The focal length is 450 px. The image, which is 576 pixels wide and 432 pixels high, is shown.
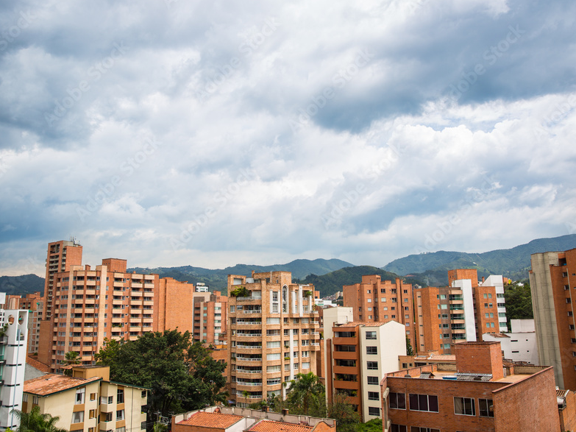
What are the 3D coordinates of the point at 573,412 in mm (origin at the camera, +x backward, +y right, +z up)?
(-57268, 35299, -24346)

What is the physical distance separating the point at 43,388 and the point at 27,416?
7.54 meters

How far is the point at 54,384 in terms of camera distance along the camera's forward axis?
4673 centimetres

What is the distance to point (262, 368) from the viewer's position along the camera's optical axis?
69348 mm

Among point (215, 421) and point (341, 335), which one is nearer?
point (215, 421)

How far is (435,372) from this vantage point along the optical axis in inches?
1669

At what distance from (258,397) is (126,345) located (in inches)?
825

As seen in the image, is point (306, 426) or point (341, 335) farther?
point (341, 335)

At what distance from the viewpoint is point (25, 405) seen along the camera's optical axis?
144 feet

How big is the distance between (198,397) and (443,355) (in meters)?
34.8

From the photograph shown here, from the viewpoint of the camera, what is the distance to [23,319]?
43.8 metres

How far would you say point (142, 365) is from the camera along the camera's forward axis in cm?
6121

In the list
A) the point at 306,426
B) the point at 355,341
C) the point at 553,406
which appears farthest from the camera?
the point at 355,341

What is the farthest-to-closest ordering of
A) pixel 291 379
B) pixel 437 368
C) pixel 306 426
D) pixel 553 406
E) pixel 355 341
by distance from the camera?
pixel 291 379
pixel 355 341
pixel 437 368
pixel 553 406
pixel 306 426

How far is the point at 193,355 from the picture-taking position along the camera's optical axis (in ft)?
222

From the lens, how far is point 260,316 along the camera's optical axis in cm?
7153

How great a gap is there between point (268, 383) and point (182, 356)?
13666 mm

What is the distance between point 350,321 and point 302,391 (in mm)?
13613

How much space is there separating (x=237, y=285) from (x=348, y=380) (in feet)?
84.9

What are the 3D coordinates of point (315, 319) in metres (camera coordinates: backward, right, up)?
(-80.29, 4.88, -18.17)

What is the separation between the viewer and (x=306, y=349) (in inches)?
3062

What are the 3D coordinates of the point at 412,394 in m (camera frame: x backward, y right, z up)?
(-34.53, 9.32, -13.40)

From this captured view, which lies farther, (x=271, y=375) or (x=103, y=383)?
(x=271, y=375)
